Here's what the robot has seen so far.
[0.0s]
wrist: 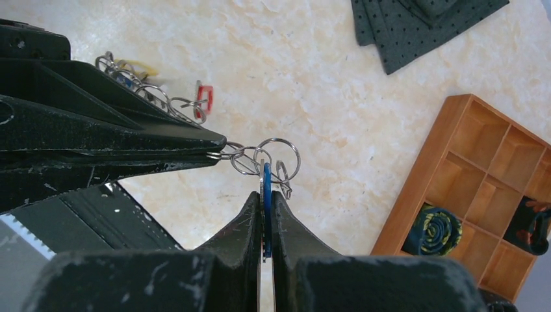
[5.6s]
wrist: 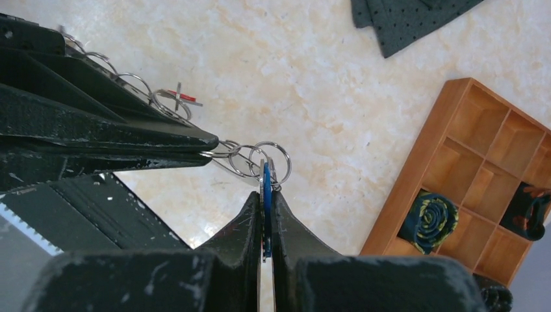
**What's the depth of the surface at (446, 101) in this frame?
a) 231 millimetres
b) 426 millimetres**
b) 426 millimetres

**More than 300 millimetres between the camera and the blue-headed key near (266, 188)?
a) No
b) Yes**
a) No

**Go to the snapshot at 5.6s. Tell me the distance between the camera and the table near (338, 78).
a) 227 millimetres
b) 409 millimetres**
b) 409 millimetres

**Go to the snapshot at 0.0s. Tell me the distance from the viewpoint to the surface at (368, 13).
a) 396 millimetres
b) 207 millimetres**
a) 396 millimetres

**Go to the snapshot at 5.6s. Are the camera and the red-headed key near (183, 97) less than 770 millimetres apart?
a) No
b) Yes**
b) Yes

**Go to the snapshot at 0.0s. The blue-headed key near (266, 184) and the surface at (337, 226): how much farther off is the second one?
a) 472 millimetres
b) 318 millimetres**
b) 318 millimetres

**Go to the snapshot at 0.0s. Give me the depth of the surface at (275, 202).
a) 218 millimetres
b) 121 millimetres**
b) 121 millimetres

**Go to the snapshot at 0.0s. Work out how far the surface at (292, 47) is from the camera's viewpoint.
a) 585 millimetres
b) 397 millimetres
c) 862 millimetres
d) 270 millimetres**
b) 397 millimetres

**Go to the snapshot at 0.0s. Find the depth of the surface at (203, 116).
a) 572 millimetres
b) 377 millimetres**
b) 377 millimetres

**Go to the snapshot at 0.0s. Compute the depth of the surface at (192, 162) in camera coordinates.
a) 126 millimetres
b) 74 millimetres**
a) 126 millimetres

